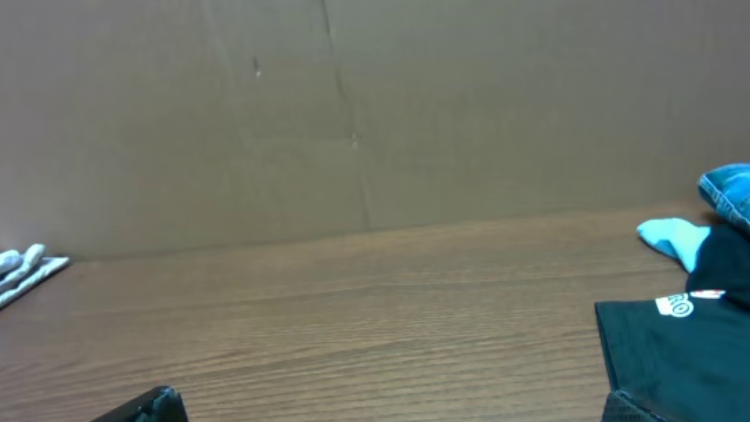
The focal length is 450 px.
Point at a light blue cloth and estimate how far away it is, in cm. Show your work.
Pixel: (674, 235)
Opposite edges: (640, 224), (697, 249)
Size in pixels = sqrt((697 - 640)^2 + (249 - 224)^2) = 62 px
True size: about 6.8 cm
Distance = focal length * true size / size in pixels = 450 * 6.8 / 62 = 49.4 cm
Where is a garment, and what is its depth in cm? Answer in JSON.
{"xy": [720, 350], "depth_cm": 32.2}
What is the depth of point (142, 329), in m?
0.50
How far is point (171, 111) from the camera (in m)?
0.59
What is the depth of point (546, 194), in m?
0.60
